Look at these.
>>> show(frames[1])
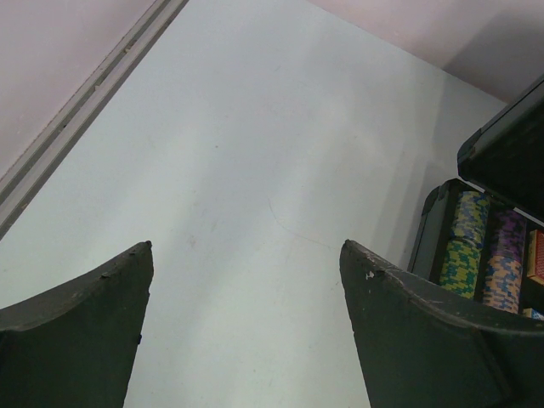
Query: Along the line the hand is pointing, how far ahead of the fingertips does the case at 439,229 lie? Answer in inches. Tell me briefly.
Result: 6.6 inches along the approach axis.
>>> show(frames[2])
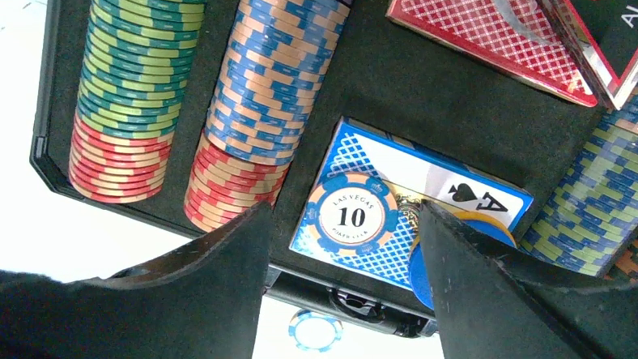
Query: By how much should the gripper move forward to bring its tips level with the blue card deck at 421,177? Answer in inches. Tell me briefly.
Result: About 0.3 inches.
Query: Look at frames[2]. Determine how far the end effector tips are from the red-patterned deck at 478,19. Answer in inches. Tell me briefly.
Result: Estimated at 3.5 inches.
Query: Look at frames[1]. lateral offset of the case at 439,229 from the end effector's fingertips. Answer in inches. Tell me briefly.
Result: Approximately 8.8 inches right.
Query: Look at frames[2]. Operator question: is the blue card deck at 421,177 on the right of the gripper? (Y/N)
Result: Y.
